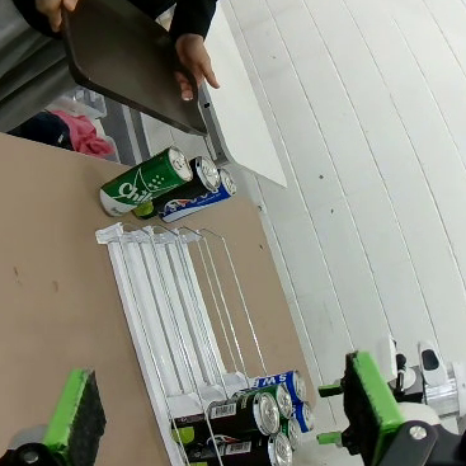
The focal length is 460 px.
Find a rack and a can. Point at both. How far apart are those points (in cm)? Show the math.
Rack: at (177, 276), depth ≈ 73.2 cm
Can: at (168, 170), depth ≈ 58.1 cm
Offset in the image plane ≈ 15.0 cm
Depth offset = 73.2 − 58.1 = 15.1 cm
Straight-line distance = √(offset in the image plane² + depth offset²) = √(15.0² + 15.1²) = 21.3 cm
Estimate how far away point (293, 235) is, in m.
2.181
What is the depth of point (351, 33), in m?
2.155
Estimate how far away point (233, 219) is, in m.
1.054
